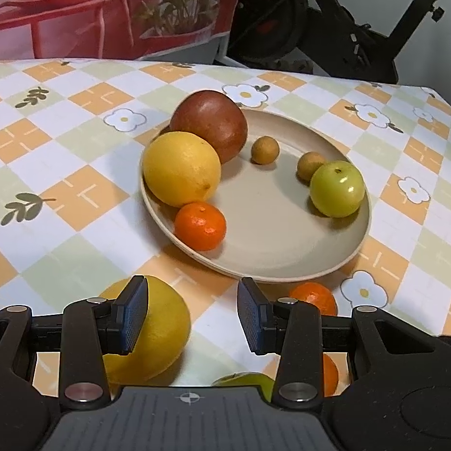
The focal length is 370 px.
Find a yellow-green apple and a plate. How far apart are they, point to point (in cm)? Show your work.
Yellow-green apple: pixel (338, 189), depth ≈ 27.4 cm
Plate: pixel (296, 260), depth ≈ 26.5 cm
Gap across the image ≈ 6.6 cm
Depth gap = 27.4 - 26.5 = 0.9 cm
Distance = sqrt(gap across the image^2 + depth gap^2) = sqrt(6.6^2 + 0.9^2) = 6.7 cm
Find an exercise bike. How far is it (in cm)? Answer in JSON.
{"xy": [364, 50], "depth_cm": 107.4}
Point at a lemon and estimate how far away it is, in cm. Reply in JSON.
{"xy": [159, 333], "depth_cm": 17.5}
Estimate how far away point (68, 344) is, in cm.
7.9
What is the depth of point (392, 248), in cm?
28.6
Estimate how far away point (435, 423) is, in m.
0.04
